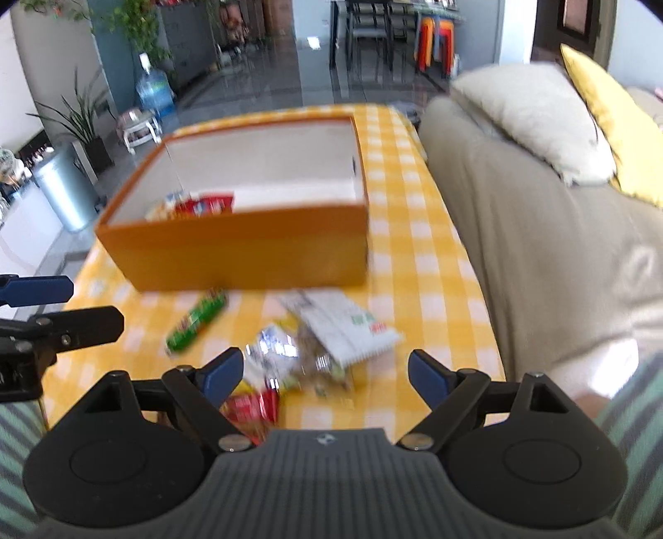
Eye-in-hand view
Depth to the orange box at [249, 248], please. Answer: about 11.5 in
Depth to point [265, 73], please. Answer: about 98.2 in
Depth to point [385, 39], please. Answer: about 94.4 in
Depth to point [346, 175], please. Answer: about 18.0 in
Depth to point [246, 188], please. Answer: about 18.7 in
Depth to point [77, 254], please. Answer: about 41.0 in
